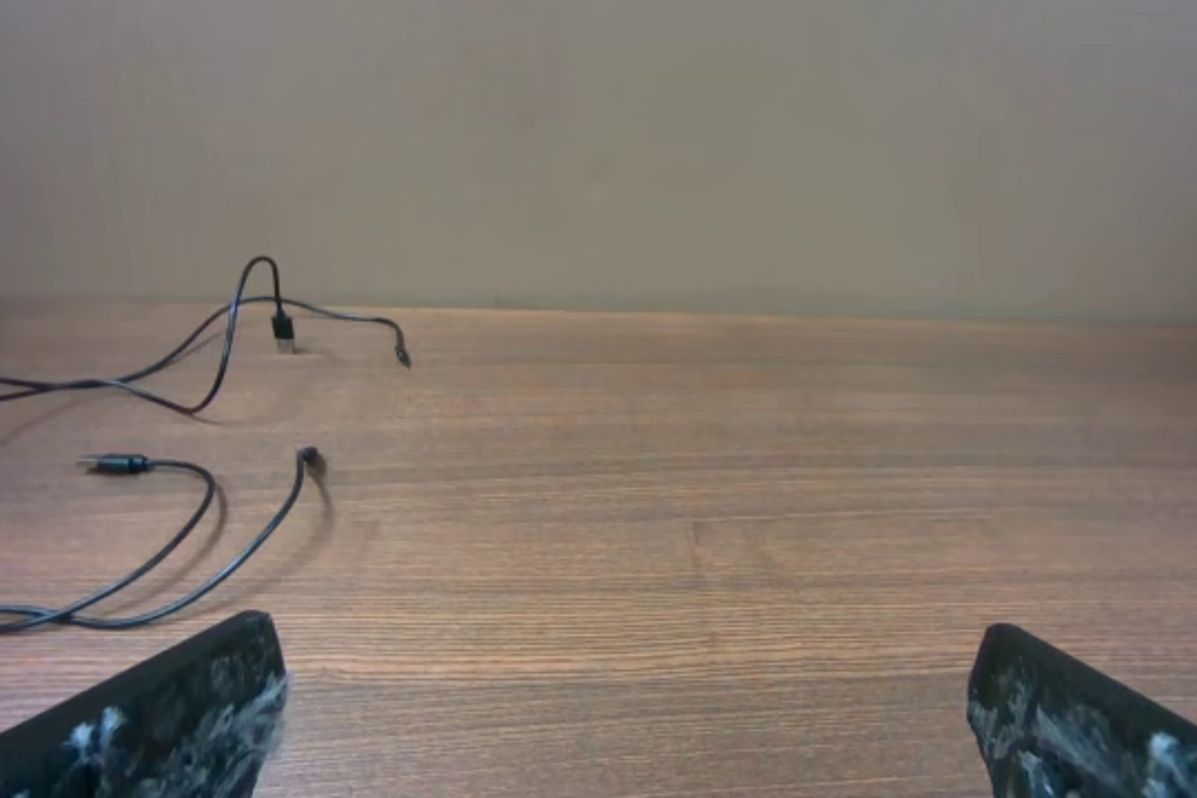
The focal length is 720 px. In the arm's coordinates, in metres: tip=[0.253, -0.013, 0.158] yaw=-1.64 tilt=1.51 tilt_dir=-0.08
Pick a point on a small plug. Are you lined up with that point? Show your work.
Small plug: at (107, 464)
Spot straight below the gripper: below the picture
Offset right in the picture ≈ -0.284 m
Offset up in the picture ≈ 0.258 m
Picture right, in the arm's axes = (cos(yaw), sin(yaw)) = (cos(-1.64), sin(-1.64)) = (-0.069, -0.998)
Picture up, in the arm's axes = (-sin(yaw), cos(yaw)) = (0.998, -0.069)
Move = offset right × picture right + offset up × picture up = -0.284 × (-0.069, -0.998) + 0.258 × (0.998, -0.069) = (0.277, 0.266) m
Target = tip + move = (0.253, -0.013) + (0.277, 0.266) = (0.530, 0.253) m
Length of the move = √(0.277² + 0.266²) = 0.384 m
Lined up (within 0.02 m)? 0.384 ≥ 0.02, so no
